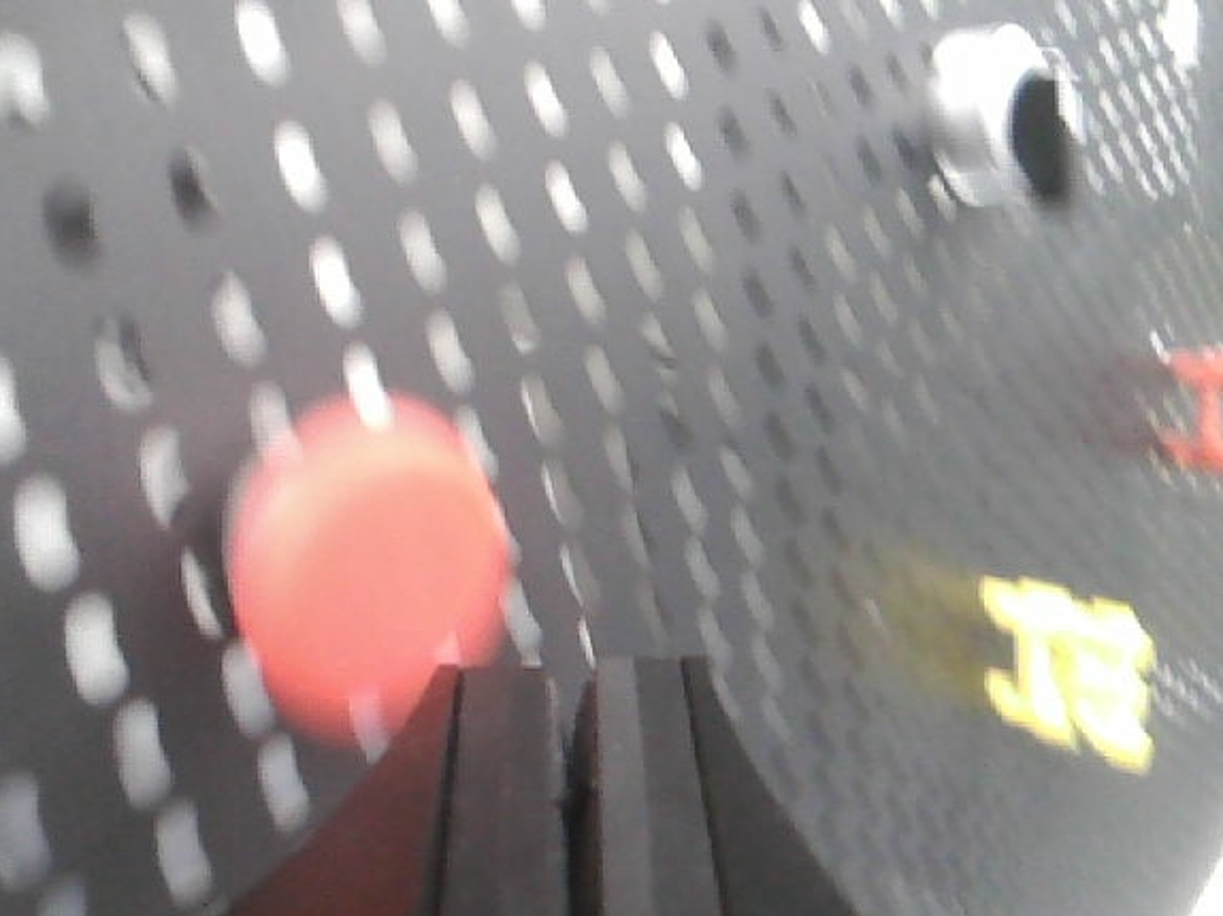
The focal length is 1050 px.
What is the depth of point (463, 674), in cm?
10.7
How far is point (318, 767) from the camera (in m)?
0.164
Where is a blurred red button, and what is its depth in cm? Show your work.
Location: (363, 563)
Opposite edges: (252, 655), (481, 467)
Size in the image = √((481 − 252)² + (655 − 467)²) = 296 px
Physical size ≈ 4.1 cm
Distance from the camera = focal length × physical size ÷ size in the image = 1050 × 4.1 ÷ 296 = 14.5 cm
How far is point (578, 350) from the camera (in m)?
0.186
